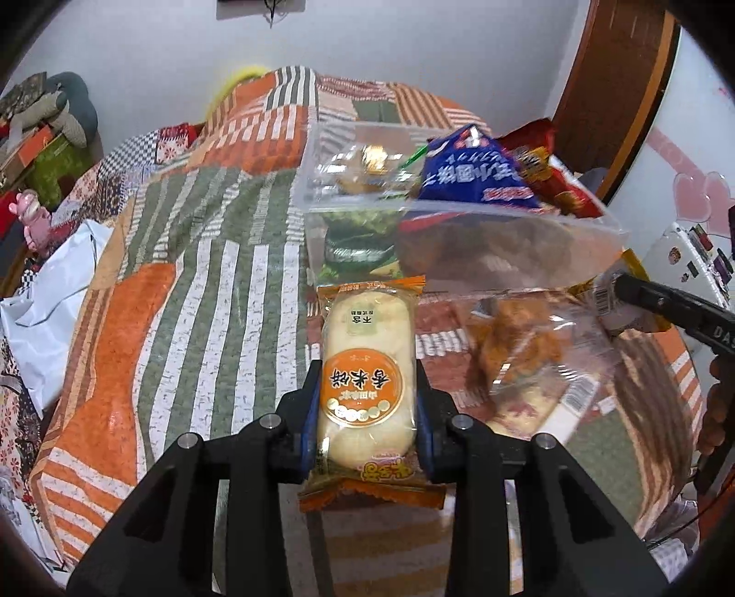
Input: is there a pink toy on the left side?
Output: yes, there is
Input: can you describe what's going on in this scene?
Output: a black two-fingered gripper is holding a packaged snack above a surface covered with a striped patchwork cloth. behind it there's a clear plastic bin with several snack packets in it, and more packets lie on the cloth to the right. the background has a pale wall, a brown door and some soft toys off to the left.
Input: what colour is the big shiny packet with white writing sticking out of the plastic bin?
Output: dark blue
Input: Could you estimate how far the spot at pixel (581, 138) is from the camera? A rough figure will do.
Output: approx. 135 cm
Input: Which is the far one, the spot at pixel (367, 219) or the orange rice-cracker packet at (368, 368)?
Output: the spot at pixel (367, 219)
